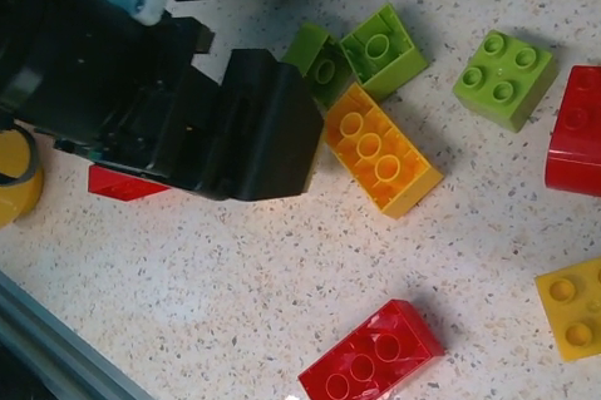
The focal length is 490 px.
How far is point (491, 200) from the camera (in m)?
0.227
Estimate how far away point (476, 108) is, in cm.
22.6
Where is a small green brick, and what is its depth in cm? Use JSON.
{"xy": [503, 83], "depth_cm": 20.8}
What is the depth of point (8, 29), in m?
0.147
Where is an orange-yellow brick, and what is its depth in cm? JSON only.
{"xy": [369, 146], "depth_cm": 24.1}
